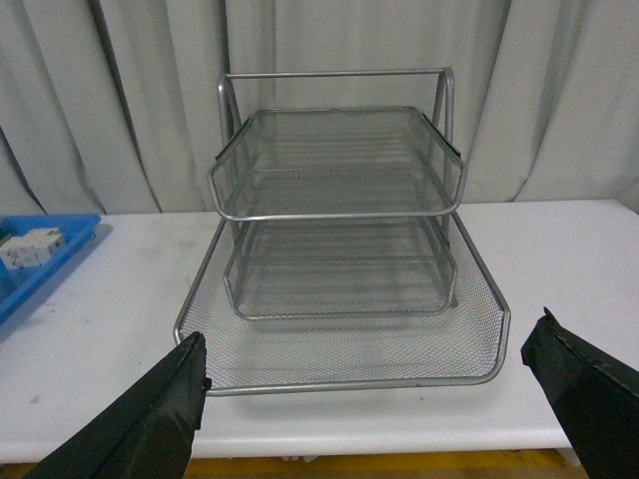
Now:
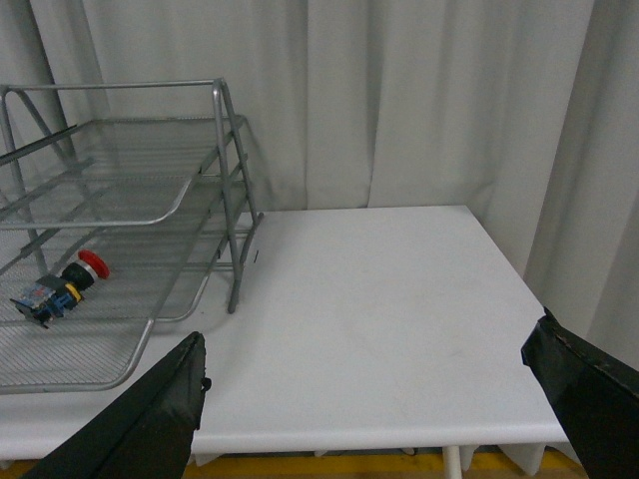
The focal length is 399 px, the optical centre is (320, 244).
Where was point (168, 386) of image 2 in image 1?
on the gripper
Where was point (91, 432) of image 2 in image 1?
on the gripper
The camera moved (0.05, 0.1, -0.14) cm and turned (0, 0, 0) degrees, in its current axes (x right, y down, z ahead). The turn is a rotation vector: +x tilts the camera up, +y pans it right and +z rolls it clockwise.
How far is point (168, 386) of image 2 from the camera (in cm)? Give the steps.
Same point in image 1: it moves with the camera, so can't triangulate
Depth: about 7.9 cm
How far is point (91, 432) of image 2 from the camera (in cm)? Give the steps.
Same point in image 1: it moves with the camera, so can't triangulate
Depth: about 6.8 cm
